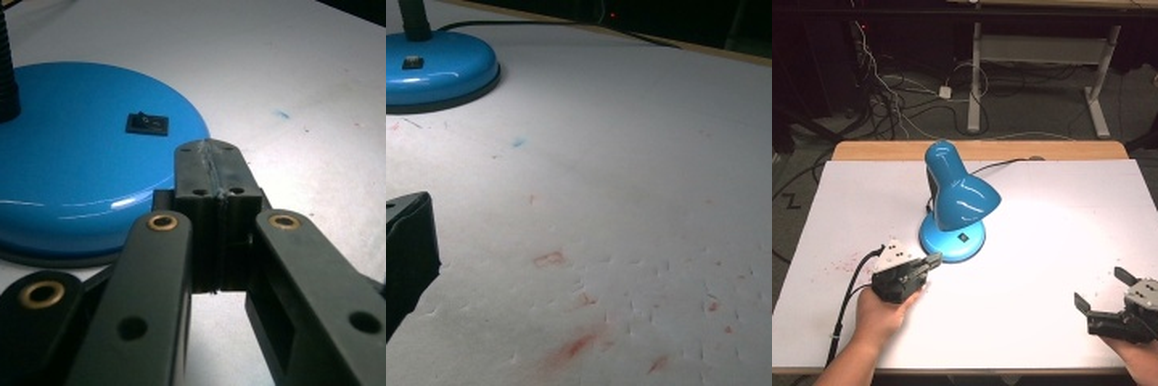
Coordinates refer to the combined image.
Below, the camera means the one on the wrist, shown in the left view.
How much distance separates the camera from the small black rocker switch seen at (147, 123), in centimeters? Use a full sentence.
The small black rocker switch seen at (147, 123) sits 17.8 centimeters from the camera.
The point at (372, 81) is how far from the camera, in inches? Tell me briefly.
The point at (372, 81) sits 13.0 inches from the camera.
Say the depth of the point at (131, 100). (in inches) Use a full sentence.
The range from the camera to the point at (131, 100) is 7.6 inches.
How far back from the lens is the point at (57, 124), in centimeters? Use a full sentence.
The z-distance from the camera to the point at (57, 124) is 17.0 centimeters.
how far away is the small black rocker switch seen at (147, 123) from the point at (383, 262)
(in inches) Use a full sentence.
The distance of the point at (383, 262) from the small black rocker switch seen at (147, 123) is about 5.4 inches.
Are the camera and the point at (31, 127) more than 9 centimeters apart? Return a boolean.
true
